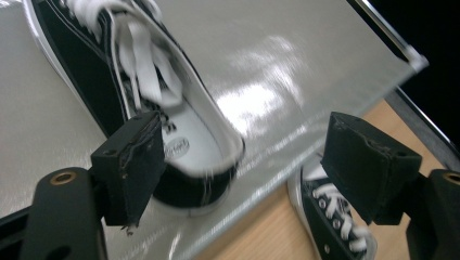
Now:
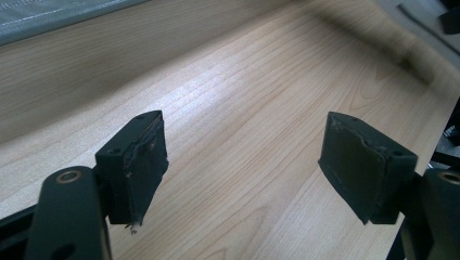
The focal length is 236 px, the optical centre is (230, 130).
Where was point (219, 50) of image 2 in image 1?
[242, 242]
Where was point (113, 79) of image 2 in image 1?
out of view
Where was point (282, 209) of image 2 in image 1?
out of view
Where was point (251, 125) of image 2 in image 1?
out of view
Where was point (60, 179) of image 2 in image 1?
on the gripper
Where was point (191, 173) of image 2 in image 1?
out of view
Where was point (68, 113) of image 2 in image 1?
out of view
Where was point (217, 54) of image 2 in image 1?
[241, 246]
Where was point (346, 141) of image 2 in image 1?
on the gripper
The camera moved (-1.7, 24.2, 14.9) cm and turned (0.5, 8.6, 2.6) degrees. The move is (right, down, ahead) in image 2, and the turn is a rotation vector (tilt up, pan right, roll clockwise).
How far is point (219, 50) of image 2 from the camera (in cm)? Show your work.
Match in image 1: (242, 242)
Lens distortion: small
Without the rotation = (242, 242) rotated by (-0.5, -8.6, -2.6) degrees = (212, 245)
Parallax in y = 245 - 50 = 195 px
Pixels from centre = 245 - 130 = 115 px
Depth = (focal length * move down - pixels from centre * move ahead) / parallax = (236 * 24.2 - 115 * 14.9) / 195 = (5711.2 - 1713.5) / 195 = 3997.7 / 195 = 20.5 cm
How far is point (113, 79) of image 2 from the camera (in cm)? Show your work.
Match in image 1: out of view, so can't triangulate
Depth by eye: about 16.0 cm
